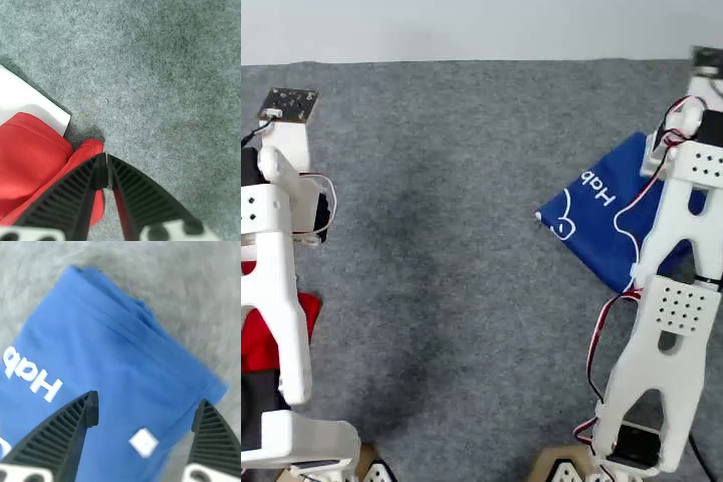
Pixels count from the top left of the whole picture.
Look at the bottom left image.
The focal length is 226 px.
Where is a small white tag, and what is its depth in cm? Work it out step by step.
Position in the image: (144, 442)
Edge pixels: (135, 433), (153, 451)
Size in pixels = √((153 - 135)² + (451 - 433)²) = 25 px
Real size ≈ 2.0 cm
Distance from the camera = focal length · real size / size in pixels = 226 · 2.0 / 25 = 18.1 cm
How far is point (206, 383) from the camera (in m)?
0.184
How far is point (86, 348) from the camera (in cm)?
18.1
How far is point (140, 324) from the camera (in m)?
0.180
